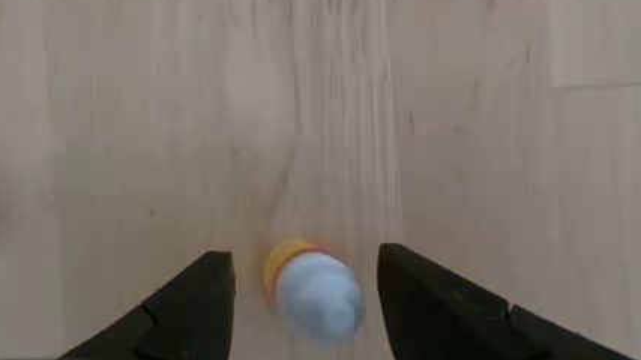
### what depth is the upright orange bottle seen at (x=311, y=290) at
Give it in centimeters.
9.8 centimeters.

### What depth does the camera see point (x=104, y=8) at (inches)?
4.7 inches.

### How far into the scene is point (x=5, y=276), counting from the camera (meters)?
0.113 meters.

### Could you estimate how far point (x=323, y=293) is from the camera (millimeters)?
97 millimeters.

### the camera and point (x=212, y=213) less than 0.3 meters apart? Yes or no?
Yes.

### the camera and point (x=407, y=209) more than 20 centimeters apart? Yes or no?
No.

